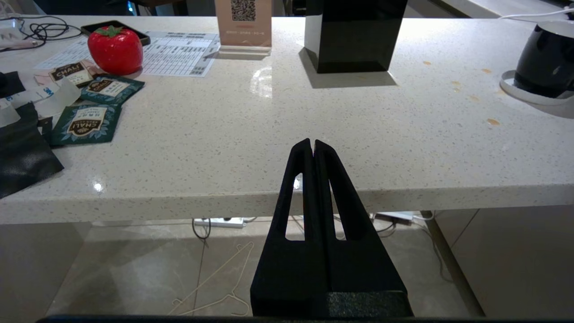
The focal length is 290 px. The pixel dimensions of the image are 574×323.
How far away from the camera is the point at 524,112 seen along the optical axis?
44.2 centimetres

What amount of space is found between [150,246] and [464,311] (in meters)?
1.286

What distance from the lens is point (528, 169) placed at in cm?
34.7

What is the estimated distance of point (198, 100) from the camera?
0.441 m

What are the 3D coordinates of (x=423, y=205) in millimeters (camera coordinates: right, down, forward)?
(152, 50, 333)

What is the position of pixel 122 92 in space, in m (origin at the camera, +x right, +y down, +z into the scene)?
(-0.252, -0.103, 0.433)

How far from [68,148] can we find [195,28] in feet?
1.473

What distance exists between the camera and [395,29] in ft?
1.589

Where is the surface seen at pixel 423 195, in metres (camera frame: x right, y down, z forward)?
(0.148, 0.038, 0.325)

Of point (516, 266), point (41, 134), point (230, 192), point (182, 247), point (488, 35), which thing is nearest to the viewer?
point (230, 192)

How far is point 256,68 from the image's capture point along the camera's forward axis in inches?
20.96

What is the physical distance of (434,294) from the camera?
45.15 inches

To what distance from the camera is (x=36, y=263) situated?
999mm

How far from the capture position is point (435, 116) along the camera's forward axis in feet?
1.403

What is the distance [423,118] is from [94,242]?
1393mm

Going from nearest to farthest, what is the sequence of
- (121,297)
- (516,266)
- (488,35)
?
(488,35) → (516,266) → (121,297)

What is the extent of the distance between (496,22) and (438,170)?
67.9cm

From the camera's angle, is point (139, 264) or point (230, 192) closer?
point (230, 192)

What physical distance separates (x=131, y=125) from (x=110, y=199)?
12.7 centimetres

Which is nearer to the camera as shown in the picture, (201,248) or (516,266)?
(516,266)

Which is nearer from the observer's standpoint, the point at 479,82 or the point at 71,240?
the point at 479,82

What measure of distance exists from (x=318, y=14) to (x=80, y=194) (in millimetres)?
420

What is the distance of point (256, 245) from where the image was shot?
1.267m
